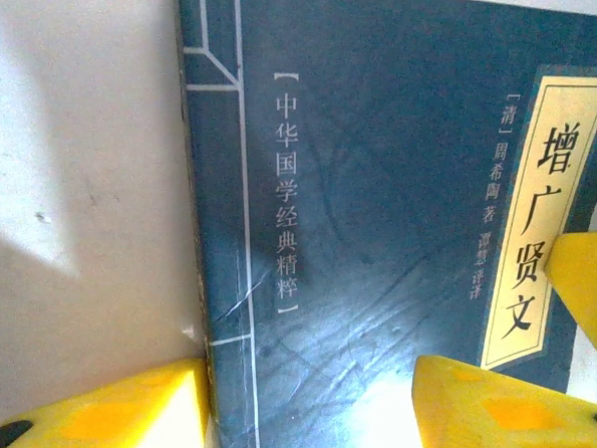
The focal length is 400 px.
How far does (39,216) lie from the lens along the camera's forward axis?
0.229 feet

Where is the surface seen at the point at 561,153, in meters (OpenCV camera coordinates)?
(0.077, -0.021, 0.113)

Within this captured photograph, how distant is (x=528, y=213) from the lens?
0.115m

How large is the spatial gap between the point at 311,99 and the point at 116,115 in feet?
0.116

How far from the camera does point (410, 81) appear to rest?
0.277ft

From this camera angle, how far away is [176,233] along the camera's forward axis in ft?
0.268

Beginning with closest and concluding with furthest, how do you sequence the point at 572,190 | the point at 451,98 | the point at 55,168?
the point at 55,168, the point at 451,98, the point at 572,190

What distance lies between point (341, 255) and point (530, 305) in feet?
0.270

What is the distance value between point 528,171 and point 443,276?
0.126 feet

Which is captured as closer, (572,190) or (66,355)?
(66,355)

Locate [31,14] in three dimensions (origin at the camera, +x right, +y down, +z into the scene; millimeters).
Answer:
(-41, -32, 61)

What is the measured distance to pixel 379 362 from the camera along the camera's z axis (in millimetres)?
106

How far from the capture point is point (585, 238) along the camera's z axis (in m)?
0.110

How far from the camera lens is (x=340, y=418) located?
0.347 feet

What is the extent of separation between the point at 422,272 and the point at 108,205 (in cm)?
7.6

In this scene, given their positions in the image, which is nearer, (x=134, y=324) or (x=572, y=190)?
(x=134, y=324)

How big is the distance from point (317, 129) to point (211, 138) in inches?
0.83

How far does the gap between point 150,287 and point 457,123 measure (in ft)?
0.259

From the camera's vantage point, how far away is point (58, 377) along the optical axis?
80 millimetres

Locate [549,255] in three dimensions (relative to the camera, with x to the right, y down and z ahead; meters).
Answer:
(0.082, 0.010, 0.126)

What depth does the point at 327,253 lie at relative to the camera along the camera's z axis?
0.289ft

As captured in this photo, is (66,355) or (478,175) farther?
(478,175)

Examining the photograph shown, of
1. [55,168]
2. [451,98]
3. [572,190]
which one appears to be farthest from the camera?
[572,190]
